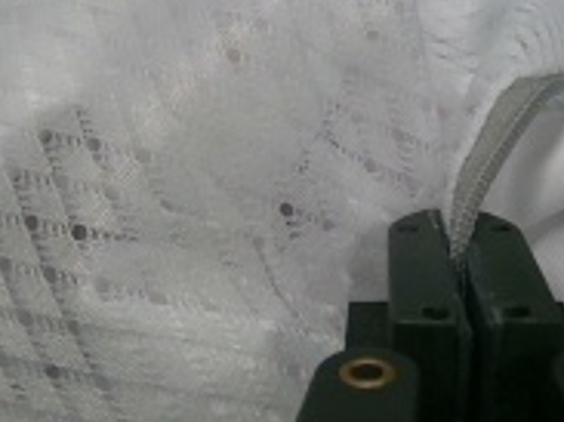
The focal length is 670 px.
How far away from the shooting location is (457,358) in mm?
75

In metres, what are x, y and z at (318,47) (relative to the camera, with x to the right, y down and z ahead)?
(0.008, -0.034, 0.140)

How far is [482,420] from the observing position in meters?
0.074

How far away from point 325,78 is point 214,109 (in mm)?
23

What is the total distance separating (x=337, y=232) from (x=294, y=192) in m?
0.012

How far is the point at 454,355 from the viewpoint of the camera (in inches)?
2.94

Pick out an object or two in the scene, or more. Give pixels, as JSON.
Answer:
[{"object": "grey strap", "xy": [497, 149]}]

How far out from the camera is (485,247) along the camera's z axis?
90mm

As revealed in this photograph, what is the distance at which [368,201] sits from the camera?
13.4cm

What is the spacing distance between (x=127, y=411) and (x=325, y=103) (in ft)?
0.229

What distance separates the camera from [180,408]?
12.5 cm

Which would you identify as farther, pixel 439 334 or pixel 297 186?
pixel 297 186

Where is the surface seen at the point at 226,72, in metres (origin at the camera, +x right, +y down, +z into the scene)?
(-0.010, -0.028, 0.137)

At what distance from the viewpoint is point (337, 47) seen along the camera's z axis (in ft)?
0.457

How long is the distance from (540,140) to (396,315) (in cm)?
7.4

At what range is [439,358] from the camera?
75mm
